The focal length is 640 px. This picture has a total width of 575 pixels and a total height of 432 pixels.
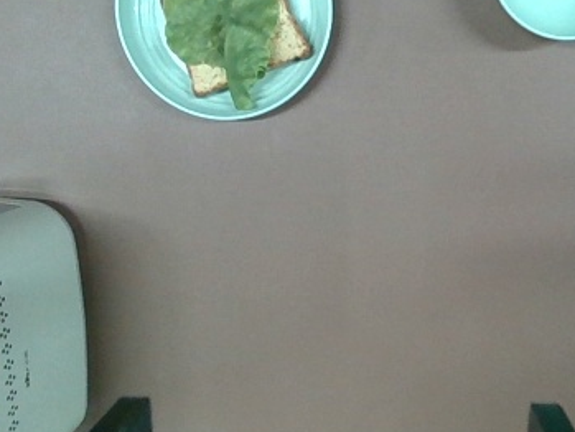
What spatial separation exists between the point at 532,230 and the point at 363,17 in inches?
10.32

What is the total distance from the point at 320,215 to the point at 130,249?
0.195 meters

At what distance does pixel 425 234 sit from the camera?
0.618 m

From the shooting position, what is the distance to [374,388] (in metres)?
0.656

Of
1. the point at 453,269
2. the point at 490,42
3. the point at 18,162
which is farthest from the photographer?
the point at 18,162

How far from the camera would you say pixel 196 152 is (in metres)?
0.642

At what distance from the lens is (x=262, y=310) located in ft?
2.168

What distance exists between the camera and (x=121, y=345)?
69.3cm

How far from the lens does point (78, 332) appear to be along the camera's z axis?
66.2 centimetres

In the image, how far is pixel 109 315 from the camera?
2.262ft

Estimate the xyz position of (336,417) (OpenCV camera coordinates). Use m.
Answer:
(0.052, 0.210, 0.669)

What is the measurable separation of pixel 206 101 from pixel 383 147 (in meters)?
0.173

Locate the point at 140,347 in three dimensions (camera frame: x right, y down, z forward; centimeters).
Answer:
(-14.9, 13.5, 69.0)

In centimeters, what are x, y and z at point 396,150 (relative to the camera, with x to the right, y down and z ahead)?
(10.5, -6.3, 60.8)

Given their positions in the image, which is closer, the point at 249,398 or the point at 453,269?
the point at 453,269

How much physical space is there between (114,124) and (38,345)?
21.5 centimetres

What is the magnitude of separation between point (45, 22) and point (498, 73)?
0.436m

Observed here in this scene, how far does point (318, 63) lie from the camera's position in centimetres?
58.5

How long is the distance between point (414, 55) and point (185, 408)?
0.431 m

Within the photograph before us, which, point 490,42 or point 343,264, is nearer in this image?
point 490,42

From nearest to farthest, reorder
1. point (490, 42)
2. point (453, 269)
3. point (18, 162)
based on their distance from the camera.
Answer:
point (490, 42) → point (453, 269) → point (18, 162)

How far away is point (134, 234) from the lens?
2.193 feet

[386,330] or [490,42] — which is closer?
[490,42]
